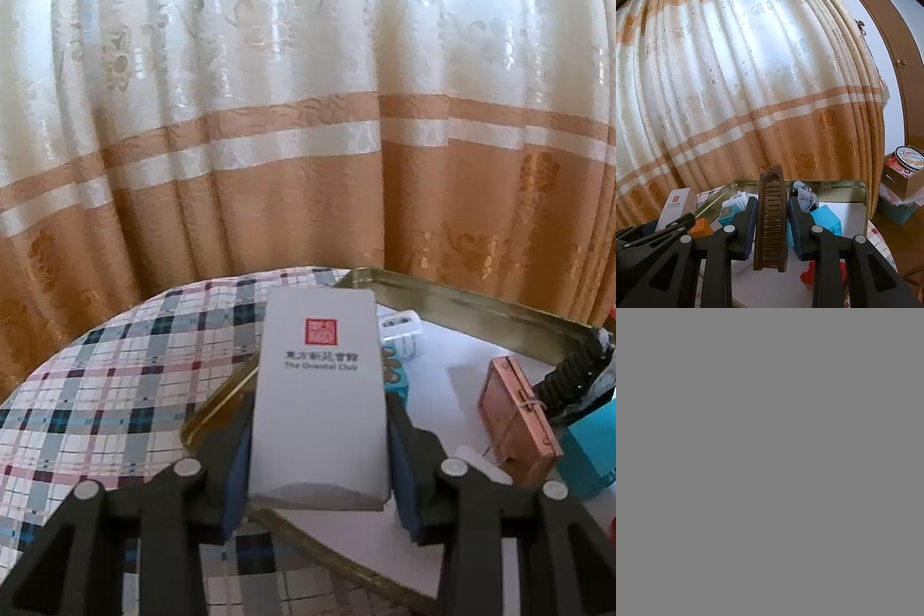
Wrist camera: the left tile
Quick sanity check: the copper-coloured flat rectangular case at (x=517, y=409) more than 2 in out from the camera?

Yes.

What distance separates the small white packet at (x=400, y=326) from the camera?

~9.0 in.

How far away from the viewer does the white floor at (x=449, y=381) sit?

~8.9 in.

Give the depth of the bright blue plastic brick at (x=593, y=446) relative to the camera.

~5.0 in.

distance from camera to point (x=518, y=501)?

~2.4 in.

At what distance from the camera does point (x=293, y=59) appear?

~11.6 in.

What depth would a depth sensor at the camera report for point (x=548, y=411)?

~6.7 in.

